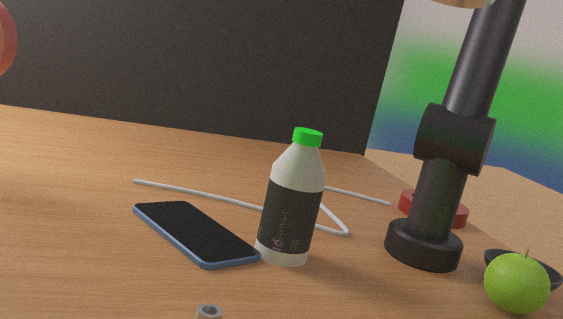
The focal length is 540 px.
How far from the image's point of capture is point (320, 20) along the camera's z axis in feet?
3.660

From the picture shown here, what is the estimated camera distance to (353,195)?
2.890 feet

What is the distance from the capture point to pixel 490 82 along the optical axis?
62.9cm

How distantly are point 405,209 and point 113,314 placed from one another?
543 mm

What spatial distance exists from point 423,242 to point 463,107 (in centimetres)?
16.2

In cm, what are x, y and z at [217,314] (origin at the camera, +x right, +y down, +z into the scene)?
(-5.1, 12.3, 43.1)

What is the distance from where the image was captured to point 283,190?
21.75 inches

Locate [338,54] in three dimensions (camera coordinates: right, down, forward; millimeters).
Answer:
(120, -223, 1151)

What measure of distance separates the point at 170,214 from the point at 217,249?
0.301 feet

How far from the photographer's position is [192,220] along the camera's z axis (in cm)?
61.6

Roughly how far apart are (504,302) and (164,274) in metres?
0.347

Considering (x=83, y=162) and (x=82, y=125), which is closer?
(x=83, y=162)

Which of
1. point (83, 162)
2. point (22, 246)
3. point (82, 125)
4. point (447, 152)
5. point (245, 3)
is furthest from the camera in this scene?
point (245, 3)

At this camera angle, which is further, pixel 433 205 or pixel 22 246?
pixel 433 205

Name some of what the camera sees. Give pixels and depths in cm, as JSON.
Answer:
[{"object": "bottle", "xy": [292, 201], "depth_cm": 55.2}, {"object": "phone", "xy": [196, 234], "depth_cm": 57.9}]

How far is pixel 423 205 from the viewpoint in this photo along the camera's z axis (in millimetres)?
648

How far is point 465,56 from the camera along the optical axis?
640 millimetres

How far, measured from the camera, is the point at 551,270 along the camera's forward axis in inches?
26.29
